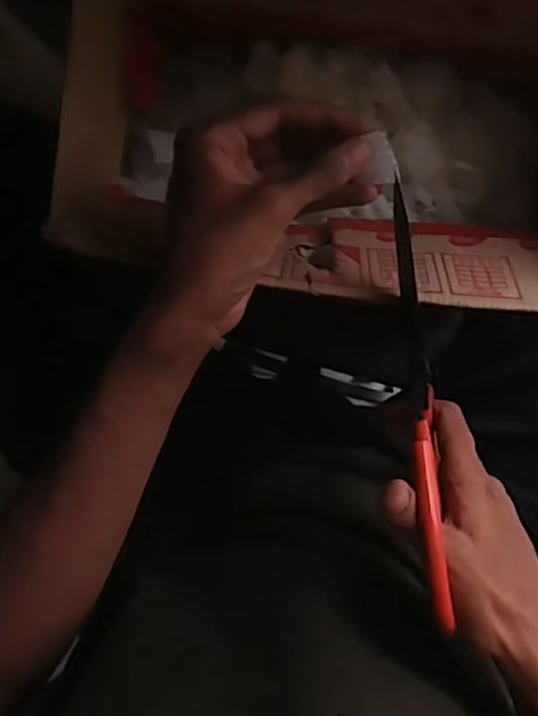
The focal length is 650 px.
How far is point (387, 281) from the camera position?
1.177 ft

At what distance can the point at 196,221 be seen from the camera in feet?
0.99

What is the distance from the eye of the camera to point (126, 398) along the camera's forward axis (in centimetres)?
30.9

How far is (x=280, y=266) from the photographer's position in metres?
0.37

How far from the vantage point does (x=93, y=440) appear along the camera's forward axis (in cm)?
31.1

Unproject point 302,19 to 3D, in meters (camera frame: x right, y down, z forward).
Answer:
(0.021, -0.203, 0.386)

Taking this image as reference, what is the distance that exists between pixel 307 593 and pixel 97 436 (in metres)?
0.14

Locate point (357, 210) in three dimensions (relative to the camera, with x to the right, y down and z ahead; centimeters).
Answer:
(6.0, -9.9, 42.8)

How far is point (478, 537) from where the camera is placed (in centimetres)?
31.8

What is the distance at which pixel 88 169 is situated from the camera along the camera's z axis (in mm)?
370

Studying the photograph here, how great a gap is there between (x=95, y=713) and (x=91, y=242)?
23.2cm

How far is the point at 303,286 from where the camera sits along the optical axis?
35.3 cm

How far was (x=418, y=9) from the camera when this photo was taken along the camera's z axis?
1.191ft

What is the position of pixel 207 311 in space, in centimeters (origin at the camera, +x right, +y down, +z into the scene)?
(-2.7, -2.2, 30.2)
